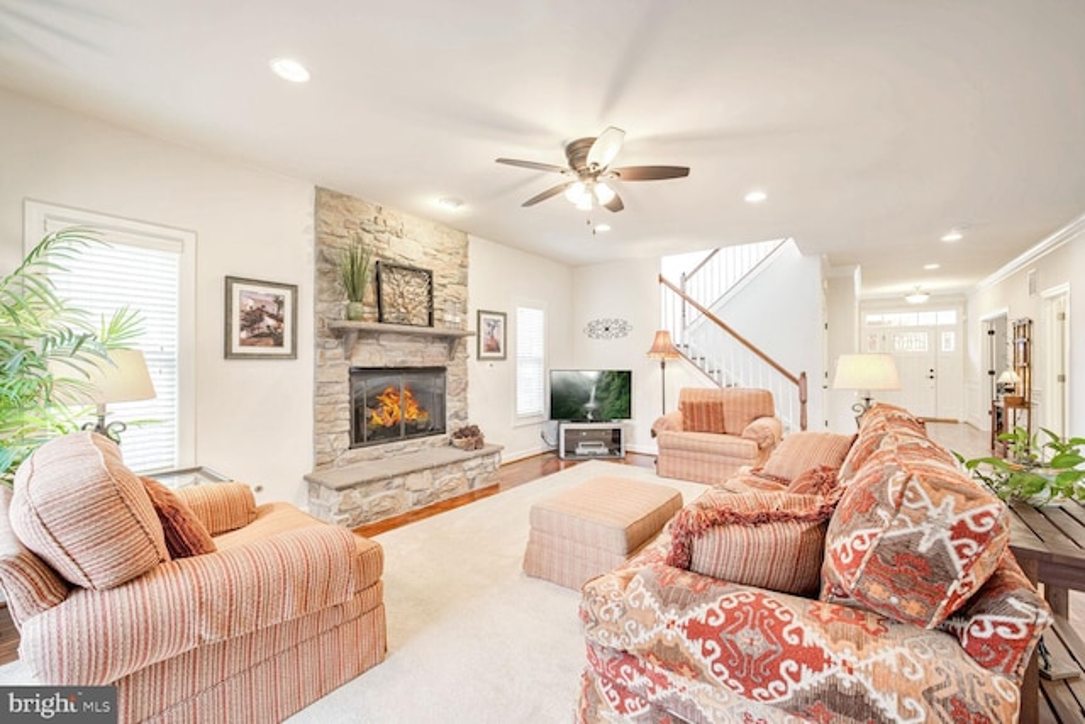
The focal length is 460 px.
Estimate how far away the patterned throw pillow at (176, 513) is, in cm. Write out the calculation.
Opposite edges: (148, 477), (180, 559)
Real size ≈ 30.5 cm
Size in the image = √((180 - 148)² + (559 - 477)²) = 88 px
Depth = focal length · real size / size in the image = 460 · 30.5 / 88 = 159.4 cm
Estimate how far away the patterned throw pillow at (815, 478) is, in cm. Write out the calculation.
Opposite edges: (790, 483), (837, 485)
Real size ≈ 21.5 cm
Size in the image = √((837 - 790)² + (485 - 483)²) = 47 px
Depth = focal length · real size / size in the image = 460 · 21.5 / 47 = 210.4 cm
